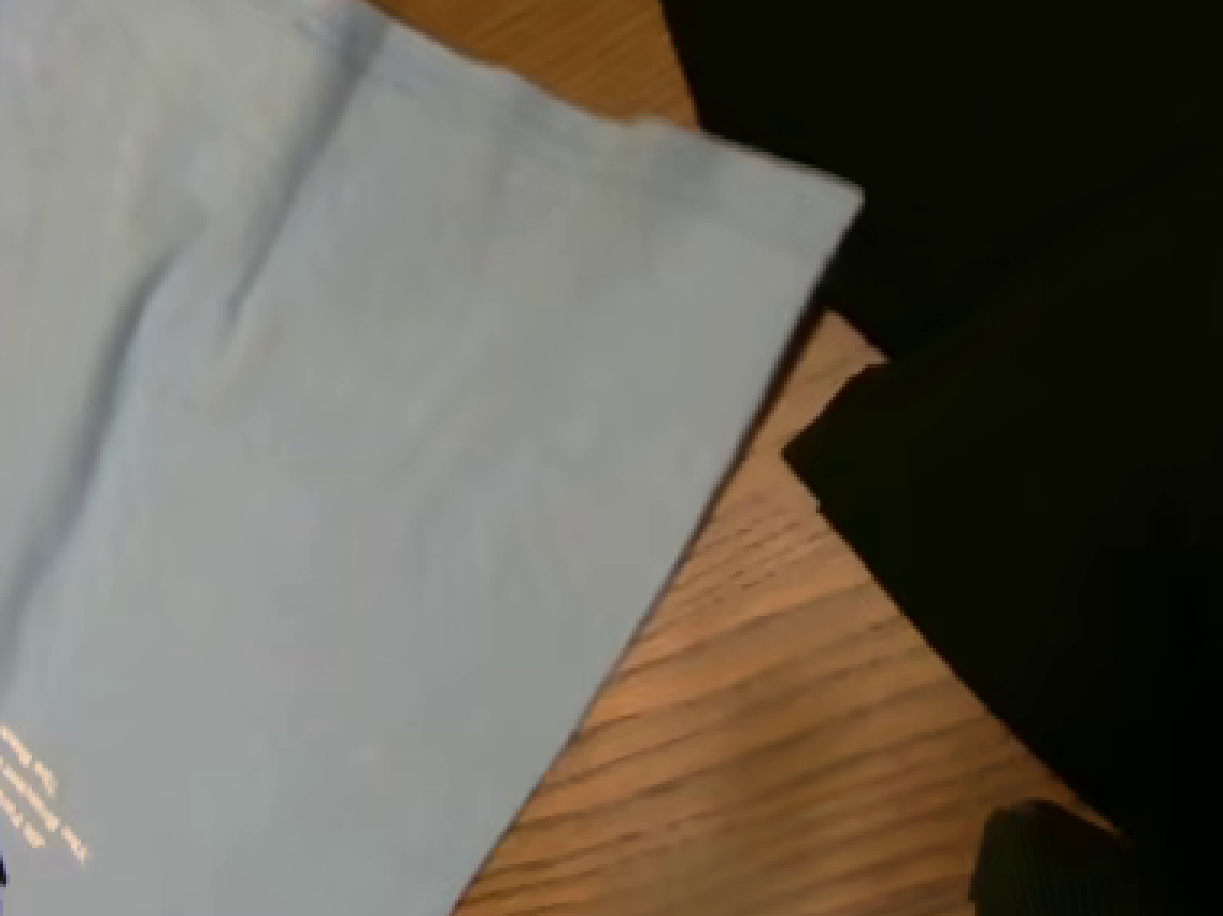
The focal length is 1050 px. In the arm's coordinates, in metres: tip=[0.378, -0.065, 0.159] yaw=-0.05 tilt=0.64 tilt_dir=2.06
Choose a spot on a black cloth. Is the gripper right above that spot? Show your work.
Black cloth: pixel (1163, 101)
Going straight down, the gripper lands at: (732, 687)
Error right in the picture ≈ 0.095 m
Error up in the picture ≈ 0.129 m
Picture right, in the arm's axes = (cos(yaw), sin(yaw)) = (cos(-0.05), sin(-0.05)) = (0.999, -0.050)
Picture up, in the arm's axes = (-sin(yaw), cos(yaw)) = (0.050, 0.999)
Move = error right * picture right + error up * picture up = 0.095 * (0.999, -0.050) + 0.129 * (0.050, 0.999) = (0.101, 0.124) m
Goal = tip + move = (0.378, -0.065) + (0.101, 0.124) = (0.479, 0.059) m
Distance to move = sqrt(0.101^2 + 0.124^2) = 0.160 m
Lined up (within 0.02 m)? 0.160 >= 0.02, so no
